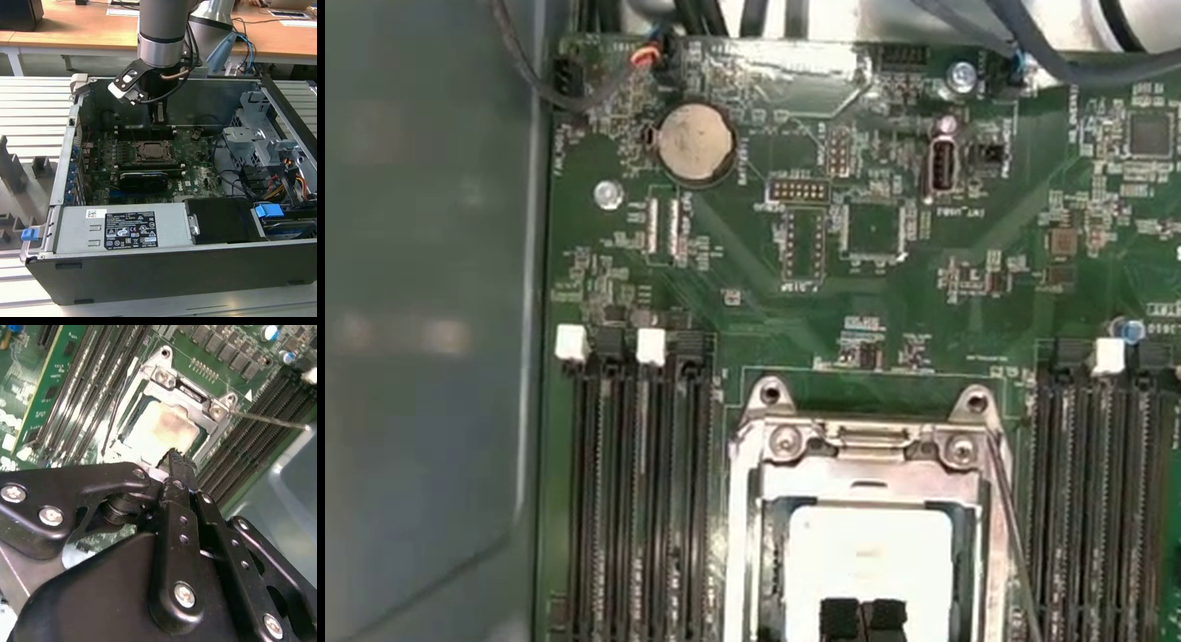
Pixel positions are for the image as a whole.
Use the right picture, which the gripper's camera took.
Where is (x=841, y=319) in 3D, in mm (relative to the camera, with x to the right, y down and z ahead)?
(24, 0, 210)

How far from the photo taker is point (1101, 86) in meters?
0.194

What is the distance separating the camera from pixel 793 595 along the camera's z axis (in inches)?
8.00

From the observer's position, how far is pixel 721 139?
8.18 inches

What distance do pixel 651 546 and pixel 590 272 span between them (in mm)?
76

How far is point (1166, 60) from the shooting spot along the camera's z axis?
0.193m

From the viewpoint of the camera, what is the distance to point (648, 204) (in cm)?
21.6

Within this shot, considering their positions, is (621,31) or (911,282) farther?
(621,31)

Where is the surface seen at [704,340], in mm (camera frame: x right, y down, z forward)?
(-12, 5, 198)

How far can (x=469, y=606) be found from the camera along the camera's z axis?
0.610 feet

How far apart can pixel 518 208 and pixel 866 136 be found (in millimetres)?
93

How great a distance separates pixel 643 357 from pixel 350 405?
2.86 inches

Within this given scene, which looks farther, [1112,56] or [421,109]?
[1112,56]

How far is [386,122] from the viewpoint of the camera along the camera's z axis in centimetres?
14.4

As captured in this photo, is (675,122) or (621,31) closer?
(675,122)

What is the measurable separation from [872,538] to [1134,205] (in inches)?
4.46

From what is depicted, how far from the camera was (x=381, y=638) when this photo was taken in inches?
5.93
